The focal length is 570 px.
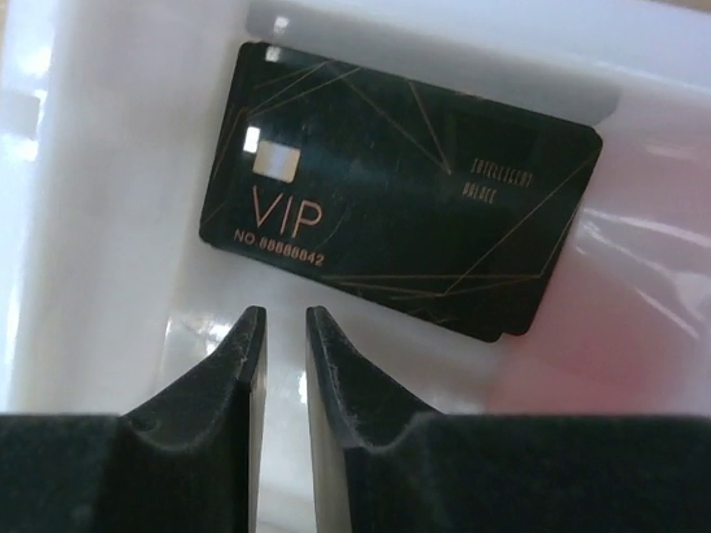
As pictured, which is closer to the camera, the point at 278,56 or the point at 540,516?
the point at 540,516

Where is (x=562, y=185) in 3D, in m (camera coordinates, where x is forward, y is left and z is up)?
(0.146, -0.051, 0.020)

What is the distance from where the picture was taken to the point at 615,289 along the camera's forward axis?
16.1cm

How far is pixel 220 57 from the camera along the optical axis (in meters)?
0.142

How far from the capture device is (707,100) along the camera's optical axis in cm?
7.8

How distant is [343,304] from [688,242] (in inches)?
3.65

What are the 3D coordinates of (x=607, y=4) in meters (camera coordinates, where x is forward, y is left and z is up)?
(0.075, -0.032, 0.033)

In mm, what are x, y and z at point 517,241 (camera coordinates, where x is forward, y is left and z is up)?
(150, -41, 7)

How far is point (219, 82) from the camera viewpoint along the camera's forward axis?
147mm

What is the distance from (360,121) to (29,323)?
0.091 m

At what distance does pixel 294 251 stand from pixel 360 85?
47mm

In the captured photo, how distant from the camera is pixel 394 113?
0.143 meters

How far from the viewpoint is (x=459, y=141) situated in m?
0.144

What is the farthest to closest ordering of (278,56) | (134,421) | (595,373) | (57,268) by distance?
(595,373) > (278,56) > (57,268) > (134,421)

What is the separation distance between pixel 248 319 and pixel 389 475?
0.293ft

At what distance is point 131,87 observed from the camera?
10.0 cm

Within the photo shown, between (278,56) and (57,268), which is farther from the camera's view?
(278,56)

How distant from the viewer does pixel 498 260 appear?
15.1 centimetres

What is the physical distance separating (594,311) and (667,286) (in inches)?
0.77

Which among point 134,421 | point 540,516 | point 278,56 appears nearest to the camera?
point 540,516

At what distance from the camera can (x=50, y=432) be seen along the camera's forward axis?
0.032 meters

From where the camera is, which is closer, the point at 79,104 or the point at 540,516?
the point at 540,516

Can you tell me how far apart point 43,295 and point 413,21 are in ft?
0.247
